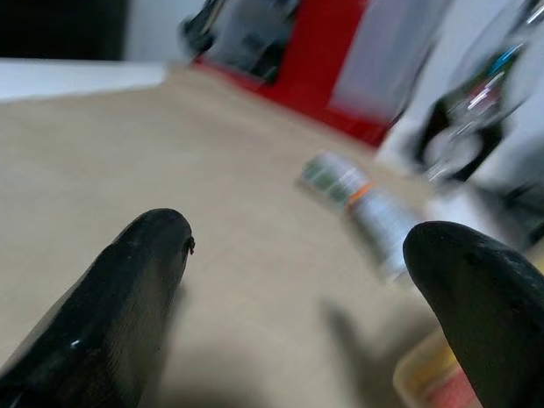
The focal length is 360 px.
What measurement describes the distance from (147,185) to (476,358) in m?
0.175

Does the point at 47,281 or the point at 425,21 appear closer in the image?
the point at 47,281

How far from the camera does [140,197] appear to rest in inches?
7.29

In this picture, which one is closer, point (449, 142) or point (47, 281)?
point (47, 281)

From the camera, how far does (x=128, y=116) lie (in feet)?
0.914

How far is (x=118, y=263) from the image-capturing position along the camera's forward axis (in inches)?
2.61

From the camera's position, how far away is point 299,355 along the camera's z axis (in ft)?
0.425

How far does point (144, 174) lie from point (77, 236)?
69mm

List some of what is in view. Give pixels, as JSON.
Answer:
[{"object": "tub", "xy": [432, 382]}]

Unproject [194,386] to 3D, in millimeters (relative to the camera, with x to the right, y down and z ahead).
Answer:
(-24, 56, 108)

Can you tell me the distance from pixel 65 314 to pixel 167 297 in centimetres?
2.9

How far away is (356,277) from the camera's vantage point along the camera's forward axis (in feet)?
0.602

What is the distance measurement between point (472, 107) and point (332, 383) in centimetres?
40.1

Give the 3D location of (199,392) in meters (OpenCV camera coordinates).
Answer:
(-0.022, 0.057, 0.107)

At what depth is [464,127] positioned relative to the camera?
1.409 ft

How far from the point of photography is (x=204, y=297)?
140 mm

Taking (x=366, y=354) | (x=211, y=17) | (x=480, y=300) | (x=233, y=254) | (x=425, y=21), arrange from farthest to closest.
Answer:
(x=211, y=17)
(x=425, y=21)
(x=233, y=254)
(x=366, y=354)
(x=480, y=300)

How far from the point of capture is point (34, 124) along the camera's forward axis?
220mm
